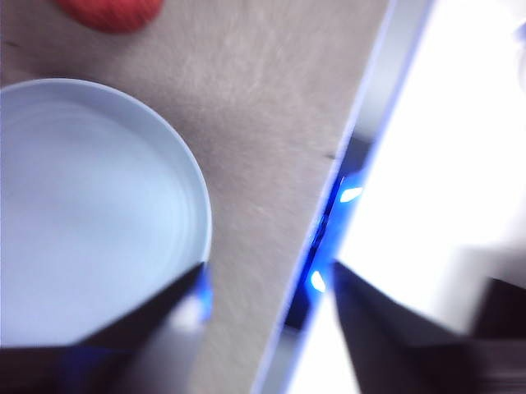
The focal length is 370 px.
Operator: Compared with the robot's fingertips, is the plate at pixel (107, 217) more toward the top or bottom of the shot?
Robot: top
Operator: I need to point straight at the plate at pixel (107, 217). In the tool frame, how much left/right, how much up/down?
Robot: left by 11.9cm, down by 3.8cm
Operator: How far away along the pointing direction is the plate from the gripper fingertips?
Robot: 14.5cm
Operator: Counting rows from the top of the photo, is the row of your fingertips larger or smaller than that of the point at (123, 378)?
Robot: smaller
